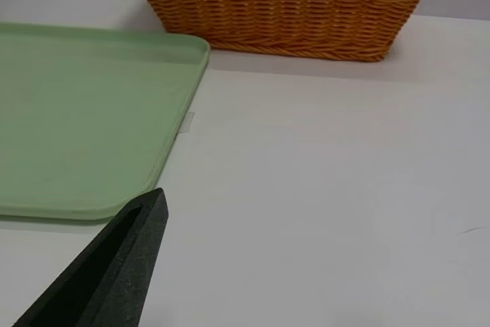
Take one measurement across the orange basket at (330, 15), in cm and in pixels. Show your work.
Real size ≈ 23.8 cm
Opposite edges: (158, 16), (408, 16)
Size in the image = 408 - 158 = 250 px
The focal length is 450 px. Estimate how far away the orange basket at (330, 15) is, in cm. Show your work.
Depth = focal length * real size / size in the image = 450 * 23.8 / 250 = 42.8 cm
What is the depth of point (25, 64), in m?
0.391
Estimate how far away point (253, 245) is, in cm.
25.0
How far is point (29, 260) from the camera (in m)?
0.232
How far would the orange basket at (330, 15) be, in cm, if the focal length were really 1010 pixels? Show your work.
Depth = focal length * real size / size in the image = 1010 * 23.8 / 250 = 96.2 cm
